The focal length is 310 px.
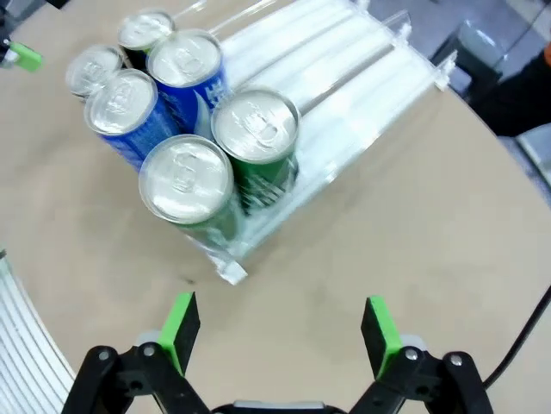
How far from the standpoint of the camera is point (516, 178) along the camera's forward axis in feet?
1.088

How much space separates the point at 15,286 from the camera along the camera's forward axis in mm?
288

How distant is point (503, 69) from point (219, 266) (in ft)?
4.656

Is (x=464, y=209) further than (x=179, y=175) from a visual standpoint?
Yes

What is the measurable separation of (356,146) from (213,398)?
307 millimetres

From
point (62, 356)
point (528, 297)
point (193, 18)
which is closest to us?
point (62, 356)

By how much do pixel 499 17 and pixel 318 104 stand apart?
8.684 feet

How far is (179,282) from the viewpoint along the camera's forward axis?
297mm

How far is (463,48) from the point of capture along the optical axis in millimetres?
982

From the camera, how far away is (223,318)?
29.1 centimetres

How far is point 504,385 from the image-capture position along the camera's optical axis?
0.269 meters

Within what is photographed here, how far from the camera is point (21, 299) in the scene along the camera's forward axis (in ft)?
0.935

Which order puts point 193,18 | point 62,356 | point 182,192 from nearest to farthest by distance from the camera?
1. point 182,192
2. point 62,356
3. point 193,18

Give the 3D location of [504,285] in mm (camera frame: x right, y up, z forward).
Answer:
(284, -88, 299)

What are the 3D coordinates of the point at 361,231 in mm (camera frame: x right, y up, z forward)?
(90, -17, 311)

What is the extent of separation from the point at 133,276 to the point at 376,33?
435 mm

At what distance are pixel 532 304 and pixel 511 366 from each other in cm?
8.6

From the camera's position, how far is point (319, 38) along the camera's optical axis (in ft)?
1.172

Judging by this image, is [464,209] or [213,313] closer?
[213,313]

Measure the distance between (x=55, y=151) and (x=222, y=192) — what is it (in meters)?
0.309

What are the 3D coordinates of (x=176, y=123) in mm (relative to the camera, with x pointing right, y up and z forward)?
(-77, 72, 229)

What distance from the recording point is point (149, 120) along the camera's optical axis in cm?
18.6

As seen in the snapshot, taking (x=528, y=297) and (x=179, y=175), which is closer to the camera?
(x=179, y=175)
